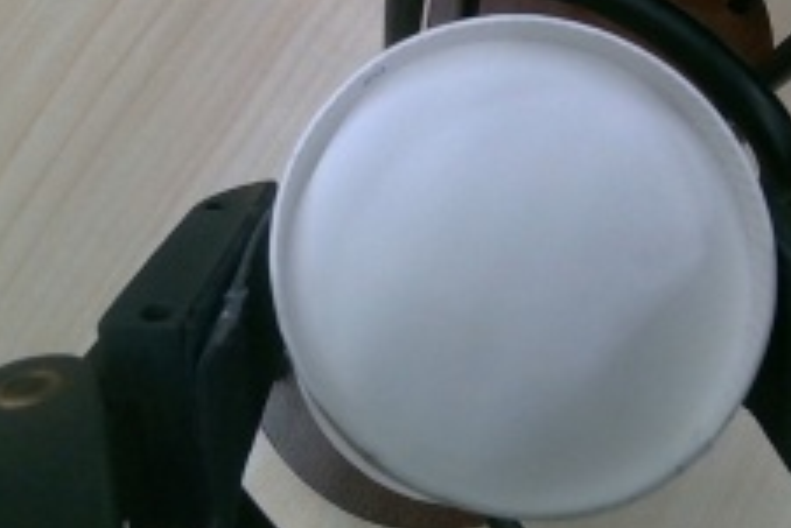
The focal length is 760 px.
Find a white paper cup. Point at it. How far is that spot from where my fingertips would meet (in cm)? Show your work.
Where the fingertips would meet: pixel (488, 236), depth ≈ 11.4 cm
White paper cup: pixel (523, 239), depth ≈ 7.6 cm
Forward = object depth − fingertip depth = 7.6 − 11.4 = -3.8 cm
Right of the fingertips ≈ 0.0 cm
Down from the fingertips ≈ -0.2 cm
Total distance = √(forward² + right² + down²) = √((-3.8)² + 0.0² + (-0.2)²) = 3.8 cm
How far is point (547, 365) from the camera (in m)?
0.074
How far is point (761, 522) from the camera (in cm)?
21.1
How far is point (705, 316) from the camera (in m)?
0.075
